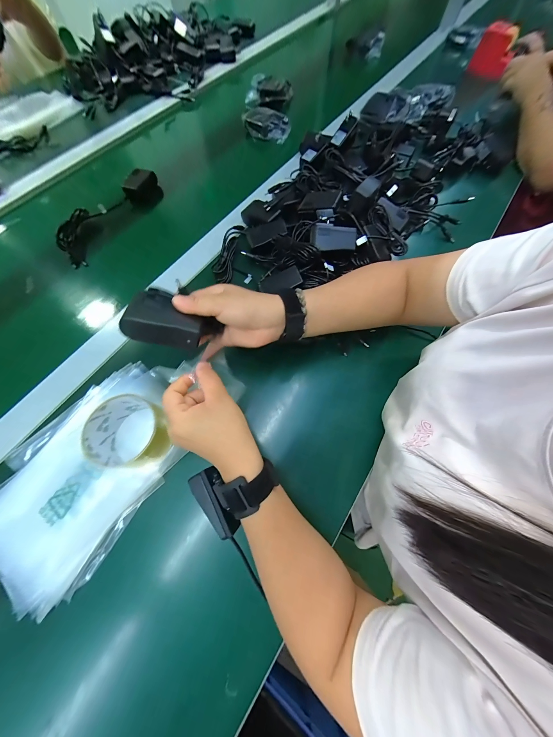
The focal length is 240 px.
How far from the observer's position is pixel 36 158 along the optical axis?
601 millimetres

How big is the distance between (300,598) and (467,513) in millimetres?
159

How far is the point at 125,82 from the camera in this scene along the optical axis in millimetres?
647

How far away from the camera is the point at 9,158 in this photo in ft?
1.893

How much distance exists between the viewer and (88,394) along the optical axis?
1.101 feet

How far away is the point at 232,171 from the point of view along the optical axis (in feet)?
4.180

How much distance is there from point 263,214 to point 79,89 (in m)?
0.772

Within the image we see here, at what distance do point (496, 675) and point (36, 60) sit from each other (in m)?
1.494

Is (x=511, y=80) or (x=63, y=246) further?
(x=511, y=80)

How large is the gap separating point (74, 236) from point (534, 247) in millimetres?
682

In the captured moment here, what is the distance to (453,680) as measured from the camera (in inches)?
5.36

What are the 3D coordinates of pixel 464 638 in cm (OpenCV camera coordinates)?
(11.3, 16.2, 14.2)

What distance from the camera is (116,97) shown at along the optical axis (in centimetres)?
63.0

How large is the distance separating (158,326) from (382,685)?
0.317 metres

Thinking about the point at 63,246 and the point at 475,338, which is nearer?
the point at 475,338

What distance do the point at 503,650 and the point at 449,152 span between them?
2.423ft

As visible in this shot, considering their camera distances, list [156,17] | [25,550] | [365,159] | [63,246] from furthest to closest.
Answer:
[156,17] → [365,159] → [63,246] → [25,550]

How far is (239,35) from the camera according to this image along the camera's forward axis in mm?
802

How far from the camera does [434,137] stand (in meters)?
0.523

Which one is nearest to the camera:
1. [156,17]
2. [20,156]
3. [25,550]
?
[25,550]

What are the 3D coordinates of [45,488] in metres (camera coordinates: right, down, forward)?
(-0.286, 0.149, 0.293)

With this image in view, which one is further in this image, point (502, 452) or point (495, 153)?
point (495, 153)

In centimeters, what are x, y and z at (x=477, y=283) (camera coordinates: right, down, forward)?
(18.4, -7.8, 21.6)
